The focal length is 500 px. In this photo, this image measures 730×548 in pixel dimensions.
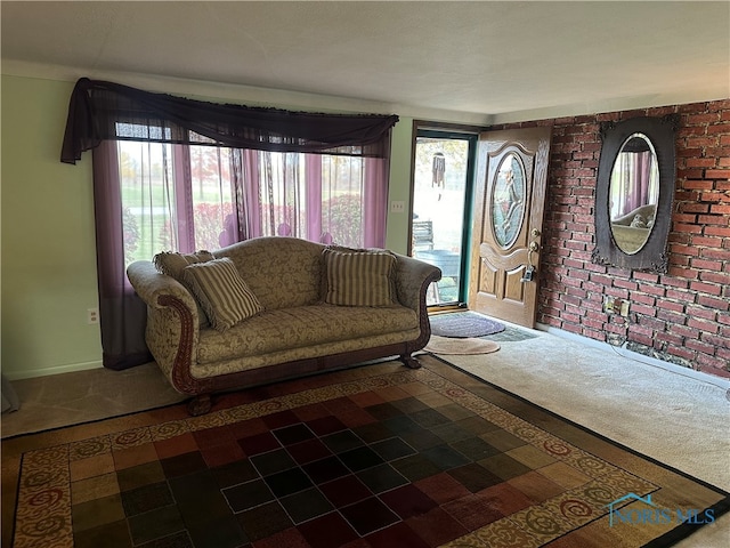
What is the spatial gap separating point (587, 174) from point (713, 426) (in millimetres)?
2337

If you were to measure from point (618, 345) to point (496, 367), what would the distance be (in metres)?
1.23

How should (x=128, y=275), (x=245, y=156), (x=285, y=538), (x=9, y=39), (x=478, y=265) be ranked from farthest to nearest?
(x=478, y=265)
(x=245, y=156)
(x=128, y=275)
(x=9, y=39)
(x=285, y=538)

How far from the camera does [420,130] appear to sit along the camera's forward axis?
5.28 metres

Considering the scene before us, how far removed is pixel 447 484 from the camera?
2.41 m

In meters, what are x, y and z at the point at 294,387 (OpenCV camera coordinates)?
(-0.48, 0.77, 3.44)

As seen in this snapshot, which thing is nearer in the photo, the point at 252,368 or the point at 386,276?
the point at 252,368

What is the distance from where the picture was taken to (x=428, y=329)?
3.94 metres

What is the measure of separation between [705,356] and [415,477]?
2.67 meters

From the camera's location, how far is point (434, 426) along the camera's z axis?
2.97 metres

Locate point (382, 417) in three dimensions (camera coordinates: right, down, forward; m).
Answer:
(0.11, 0.87, 3.06)

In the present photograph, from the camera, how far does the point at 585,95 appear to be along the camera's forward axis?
4.07m

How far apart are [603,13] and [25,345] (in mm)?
3975

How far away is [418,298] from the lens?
12.7ft

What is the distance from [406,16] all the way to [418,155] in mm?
3565

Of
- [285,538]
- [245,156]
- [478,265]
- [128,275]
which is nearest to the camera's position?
[285,538]

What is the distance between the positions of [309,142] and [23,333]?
8.39 feet

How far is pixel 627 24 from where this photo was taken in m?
2.27

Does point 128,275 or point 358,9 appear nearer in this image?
point 358,9

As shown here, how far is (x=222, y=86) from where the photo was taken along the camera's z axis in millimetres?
3889

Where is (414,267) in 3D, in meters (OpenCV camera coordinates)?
(0.39, -0.05, 3.94)

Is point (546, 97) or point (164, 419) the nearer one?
point (164, 419)

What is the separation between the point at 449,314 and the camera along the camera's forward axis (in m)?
5.52
